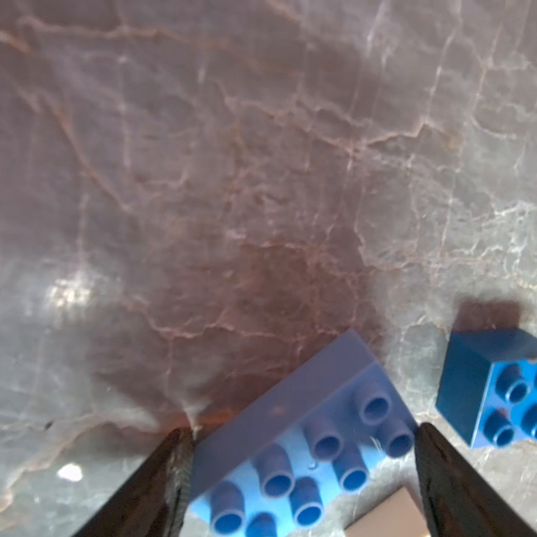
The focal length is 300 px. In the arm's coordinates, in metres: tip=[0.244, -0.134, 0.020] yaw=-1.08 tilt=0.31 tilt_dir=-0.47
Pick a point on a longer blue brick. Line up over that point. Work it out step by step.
Longer blue brick: pixel (275, 411)
Where the gripper would land: (303, 441)
Gap right in the picture ≈ -0.009 m
Gap up in the picture ≈ 0.011 m
Picture right, in the arm's axes = (cos(yaw), sin(yaw)) = (cos(-1.08), sin(-1.08)) = (0.471, -0.882)
Picture up, in the arm's axes = (-sin(yaw), cos(yaw)) = (0.882, 0.471)
Move = gap right × picture right + gap up × picture up = -0.009 × (0.471, -0.882) + 0.011 × (0.882, 0.471) = (0.005, 0.013) m
Goal = tip + move = (0.244, -0.134) + (0.005, 0.013) = (0.249, -0.121) m
Distance to move = √(0.005² + 0.013²) = 0.014 m
Lined up before the move (within 0.02 m)? 0.014 < 0.02, so yes
